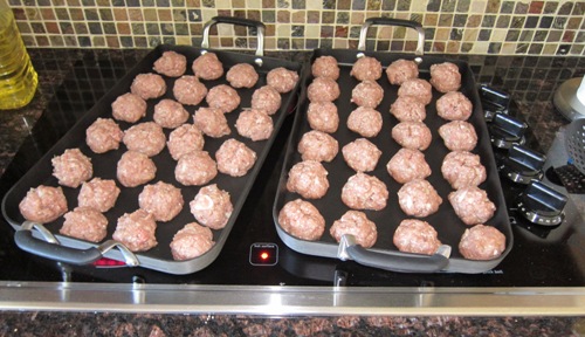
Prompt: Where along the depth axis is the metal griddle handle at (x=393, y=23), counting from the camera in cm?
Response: 111.4cm, roughly.

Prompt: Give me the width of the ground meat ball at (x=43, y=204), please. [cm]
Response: Maybe 6.2cm.

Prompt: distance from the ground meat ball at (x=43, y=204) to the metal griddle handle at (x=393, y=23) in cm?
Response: Around 59.3cm.

